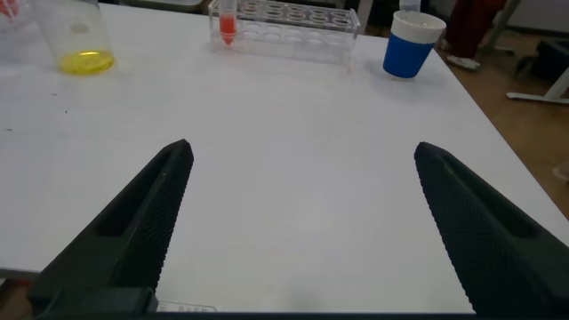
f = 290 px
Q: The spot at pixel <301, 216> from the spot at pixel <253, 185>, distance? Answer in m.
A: Straight line: 0.059 metres.
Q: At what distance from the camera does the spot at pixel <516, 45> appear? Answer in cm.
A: About 286.5 centimetres.
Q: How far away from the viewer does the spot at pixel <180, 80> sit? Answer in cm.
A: About 42.5 centimetres from the camera.
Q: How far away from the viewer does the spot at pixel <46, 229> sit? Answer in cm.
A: 23.8 centimetres from the camera.
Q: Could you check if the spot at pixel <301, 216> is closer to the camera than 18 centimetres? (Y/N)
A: N.
